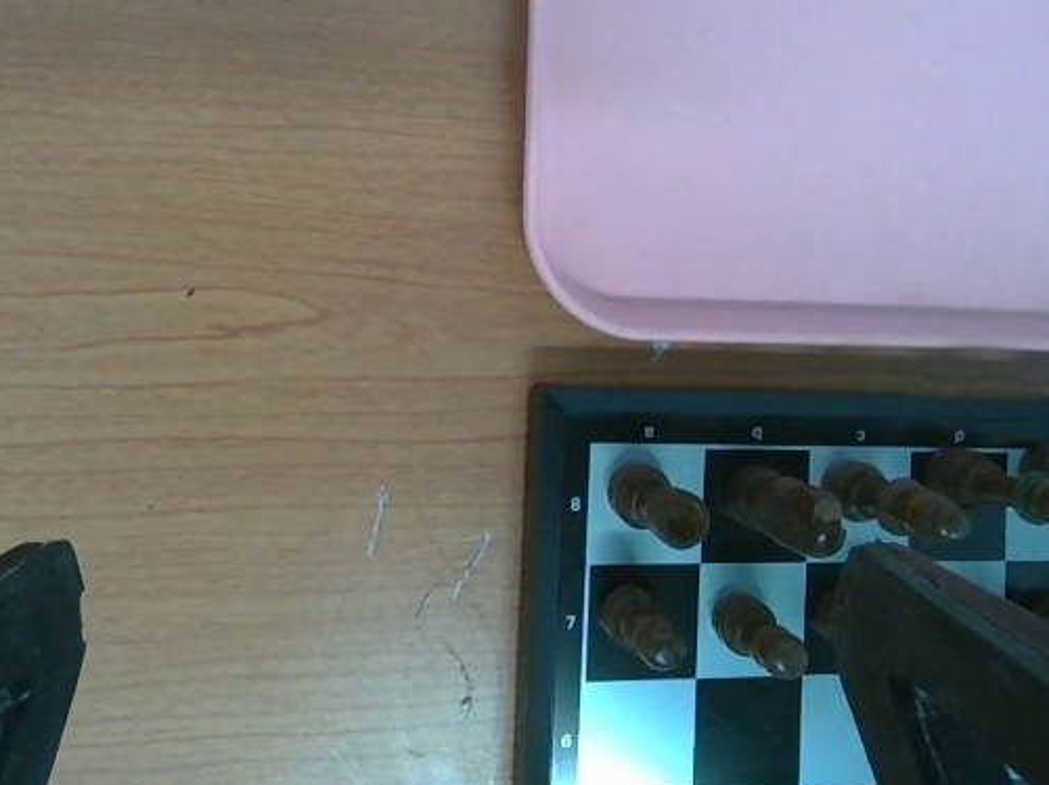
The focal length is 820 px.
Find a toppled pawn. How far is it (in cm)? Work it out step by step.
Location: (645, 503)
Endpoints: (643, 529), (673, 486)
Size in the image = sqrt((673 - 643)**2 + (529 - 486)**2) = 52 px
Real size ~ 1.3 cm
Distance from the camera = focal length * real size / size in the image = 820 * 1.3 / 52 = 20.5 cm
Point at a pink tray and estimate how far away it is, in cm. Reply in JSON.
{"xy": [832, 45], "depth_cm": 24.7}
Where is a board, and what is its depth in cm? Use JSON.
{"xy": [614, 729], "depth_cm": 21.9}
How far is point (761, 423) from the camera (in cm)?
22.6
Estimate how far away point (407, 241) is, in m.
0.229
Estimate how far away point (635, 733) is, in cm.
22.0
